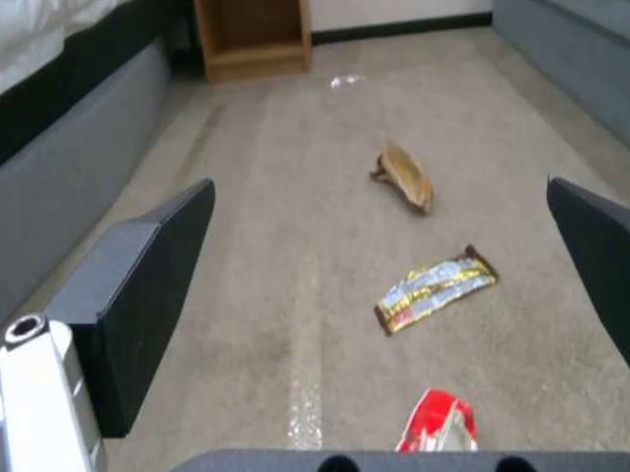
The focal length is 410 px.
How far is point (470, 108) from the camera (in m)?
1.192
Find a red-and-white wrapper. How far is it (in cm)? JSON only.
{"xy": [438, 422], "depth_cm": 44.9}
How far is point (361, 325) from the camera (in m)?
0.623
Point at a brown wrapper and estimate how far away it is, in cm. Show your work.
Location: (404, 176)
Opposite edges: (378, 156), (433, 196)
Apparent span = √((433 − 378)² + (196 − 156)²) = 68 px
True span ≈ 15.1 cm
Distance from the camera = focal length × true span / apparent span = 410 × 15.1 / 68 = 91.0 cm
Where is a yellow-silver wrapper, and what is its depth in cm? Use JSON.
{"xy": [436, 290], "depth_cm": 65.6}
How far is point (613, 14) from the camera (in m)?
0.920
